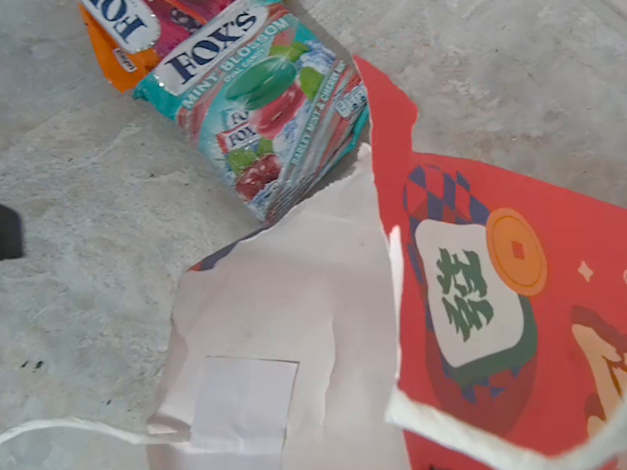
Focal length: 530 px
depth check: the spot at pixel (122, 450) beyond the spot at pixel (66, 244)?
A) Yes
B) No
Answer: B)
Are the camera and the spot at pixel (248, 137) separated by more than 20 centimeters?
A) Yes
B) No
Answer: A)
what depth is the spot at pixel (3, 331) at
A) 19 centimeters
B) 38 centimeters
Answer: B)
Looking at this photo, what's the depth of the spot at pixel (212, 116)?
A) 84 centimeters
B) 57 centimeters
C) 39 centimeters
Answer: C)
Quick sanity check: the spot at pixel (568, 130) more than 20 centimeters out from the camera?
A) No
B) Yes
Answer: B)
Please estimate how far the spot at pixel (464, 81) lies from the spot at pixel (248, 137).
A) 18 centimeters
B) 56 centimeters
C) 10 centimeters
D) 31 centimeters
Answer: A)
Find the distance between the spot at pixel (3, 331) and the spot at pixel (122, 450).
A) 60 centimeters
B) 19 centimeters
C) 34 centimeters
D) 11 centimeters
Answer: D)
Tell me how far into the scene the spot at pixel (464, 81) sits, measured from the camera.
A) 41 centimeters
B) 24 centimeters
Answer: A)
